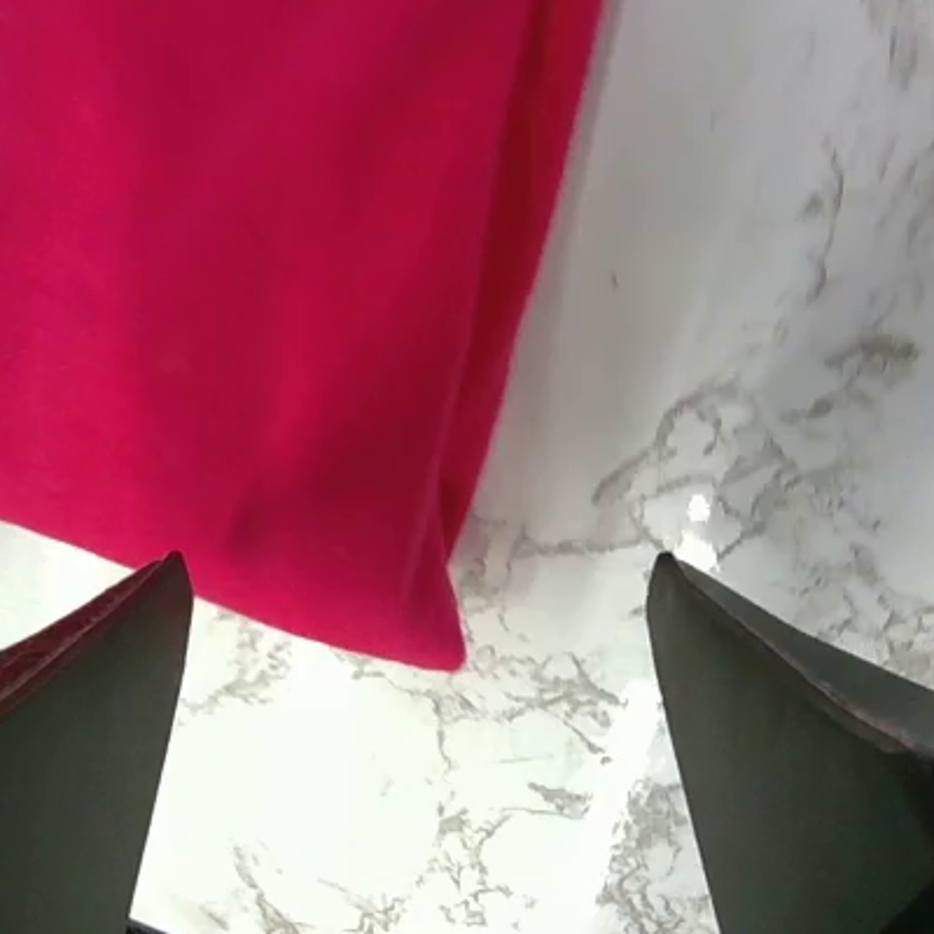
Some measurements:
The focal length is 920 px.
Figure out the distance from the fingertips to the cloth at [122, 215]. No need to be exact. 3 in.
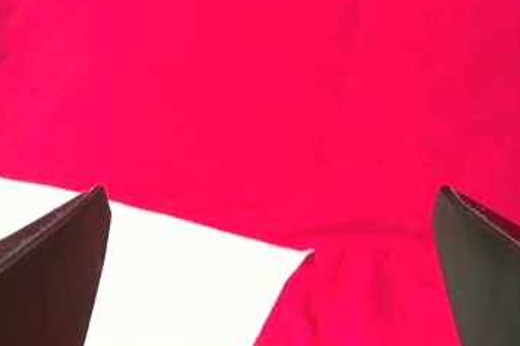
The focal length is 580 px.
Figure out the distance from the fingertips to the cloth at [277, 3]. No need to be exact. 9 in.
